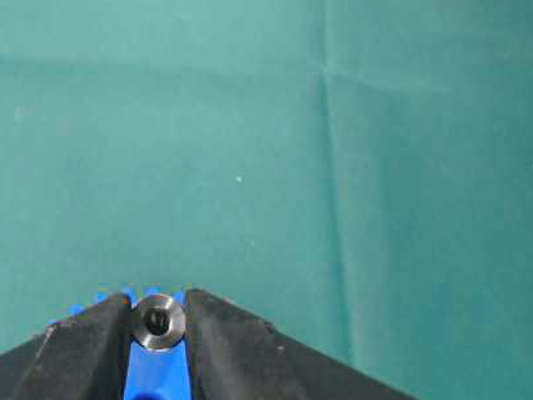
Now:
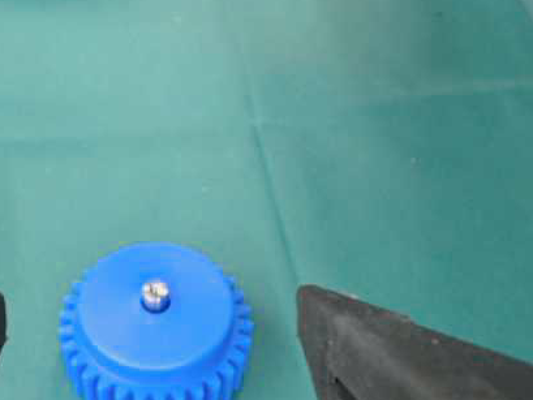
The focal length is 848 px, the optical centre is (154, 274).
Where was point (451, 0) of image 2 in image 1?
out of view
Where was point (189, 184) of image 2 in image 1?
[219, 161]
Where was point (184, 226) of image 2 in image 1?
[202, 235]
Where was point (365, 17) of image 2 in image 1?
out of view
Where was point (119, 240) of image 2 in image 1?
[107, 247]
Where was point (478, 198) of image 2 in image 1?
out of view
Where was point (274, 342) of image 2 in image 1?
out of view
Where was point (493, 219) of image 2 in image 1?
out of view
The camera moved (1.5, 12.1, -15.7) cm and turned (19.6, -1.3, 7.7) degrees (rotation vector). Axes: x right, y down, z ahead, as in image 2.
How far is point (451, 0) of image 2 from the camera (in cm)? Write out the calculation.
Match in image 1: out of view, so can't triangulate
Estimated depth ≈ 62.1 cm
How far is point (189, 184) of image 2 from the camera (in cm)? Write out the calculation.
Match in image 1: (219, 161)
Lens distortion: small
Without the rotation = (219, 161) rotated by (-19.6, 1.3, -7.7) degrees = (243, 444)
Disparity in y = 444 - 184 = 260 px
Pixels from centre = 444 - 274 = 170 px
Depth = (focal length * move down - pixels from centre * move ahead) / disparity = (848 * 12.1 - 170 * (-15.7)) / 260 = (10260.8 - (-2669)) / 260 = 12929.8 / 260 = 49.7 cm
